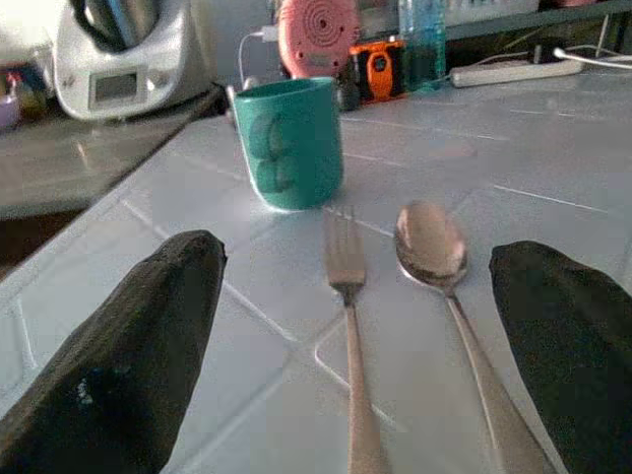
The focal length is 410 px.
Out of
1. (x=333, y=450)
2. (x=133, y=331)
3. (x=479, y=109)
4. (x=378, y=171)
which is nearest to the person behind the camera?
(x=133, y=331)

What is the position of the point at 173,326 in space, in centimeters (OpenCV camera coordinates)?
(-2.5, 1.5, 7.1)

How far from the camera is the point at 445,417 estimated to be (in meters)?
0.14

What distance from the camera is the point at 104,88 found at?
0.78m

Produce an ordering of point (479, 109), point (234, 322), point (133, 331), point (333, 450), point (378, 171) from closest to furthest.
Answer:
point (133, 331)
point (333, 450)
point (234, 322)
point (378, 171)
point (479, 109)

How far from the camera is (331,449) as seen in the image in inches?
5.54

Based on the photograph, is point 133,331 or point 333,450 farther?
point 333,450

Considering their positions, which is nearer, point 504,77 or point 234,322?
point 234,322

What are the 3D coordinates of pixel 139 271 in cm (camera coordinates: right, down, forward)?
(-3.3, 0.6, 7.7)

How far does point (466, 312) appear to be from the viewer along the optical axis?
7.35 inches

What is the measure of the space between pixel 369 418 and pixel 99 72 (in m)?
0.86

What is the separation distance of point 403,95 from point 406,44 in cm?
7.3

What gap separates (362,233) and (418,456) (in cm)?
15.2

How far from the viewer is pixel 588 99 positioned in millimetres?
459

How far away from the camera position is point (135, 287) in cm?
7.1

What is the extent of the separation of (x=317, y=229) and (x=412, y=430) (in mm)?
161

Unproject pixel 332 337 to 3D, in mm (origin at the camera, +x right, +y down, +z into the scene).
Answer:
(8, 46, 188)

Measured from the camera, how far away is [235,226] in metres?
0.31

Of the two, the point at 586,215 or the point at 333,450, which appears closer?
the point at 333,450

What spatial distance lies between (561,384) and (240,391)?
0.13 meters

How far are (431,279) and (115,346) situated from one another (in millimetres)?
172

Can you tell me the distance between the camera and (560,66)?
0.57 meters

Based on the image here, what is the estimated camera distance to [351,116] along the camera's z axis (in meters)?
0.56
